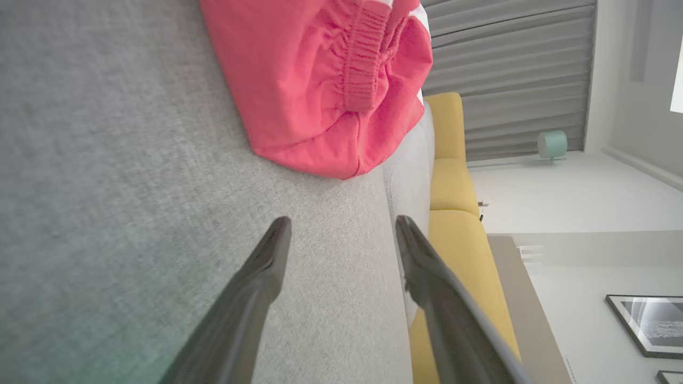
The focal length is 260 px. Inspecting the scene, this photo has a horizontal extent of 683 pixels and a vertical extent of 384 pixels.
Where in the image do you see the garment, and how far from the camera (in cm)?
(320, 80), 13.8 cm

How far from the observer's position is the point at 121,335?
0.246ft

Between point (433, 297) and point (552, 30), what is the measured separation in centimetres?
395.1

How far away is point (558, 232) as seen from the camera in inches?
68.28

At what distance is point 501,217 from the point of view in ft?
6.76

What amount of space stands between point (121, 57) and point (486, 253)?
1.49 meters

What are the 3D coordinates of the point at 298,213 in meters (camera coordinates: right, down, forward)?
(-0.026, 0.006, 0.156)

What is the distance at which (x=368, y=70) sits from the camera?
0.14 m

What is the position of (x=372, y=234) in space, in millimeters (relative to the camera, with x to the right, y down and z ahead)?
(34, 34, 288)

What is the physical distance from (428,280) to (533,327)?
148.5 centimetres

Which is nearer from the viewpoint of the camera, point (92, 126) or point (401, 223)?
point (92, 126)

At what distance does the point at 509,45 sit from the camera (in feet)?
9.40

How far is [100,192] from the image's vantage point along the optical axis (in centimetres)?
7.2

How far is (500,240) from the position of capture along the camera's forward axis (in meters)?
1.82

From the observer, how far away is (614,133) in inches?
110.44

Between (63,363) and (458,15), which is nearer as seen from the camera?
(63,363)

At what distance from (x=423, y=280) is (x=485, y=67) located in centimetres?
376.2

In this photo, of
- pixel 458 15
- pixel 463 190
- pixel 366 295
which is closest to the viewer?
pixel 366 295
